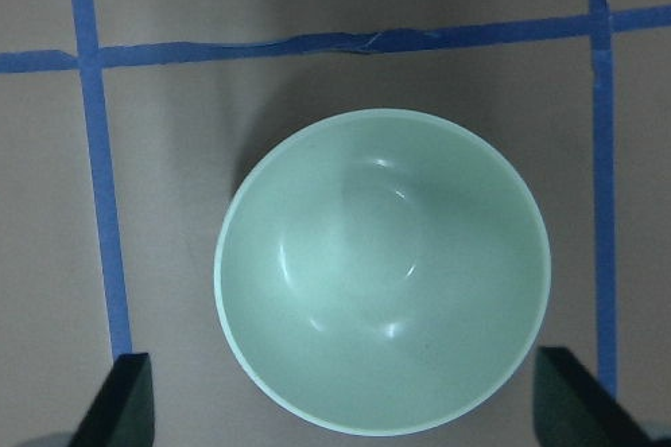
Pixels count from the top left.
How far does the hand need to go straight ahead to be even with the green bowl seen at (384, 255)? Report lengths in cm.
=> 14.0
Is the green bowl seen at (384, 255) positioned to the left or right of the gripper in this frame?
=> right
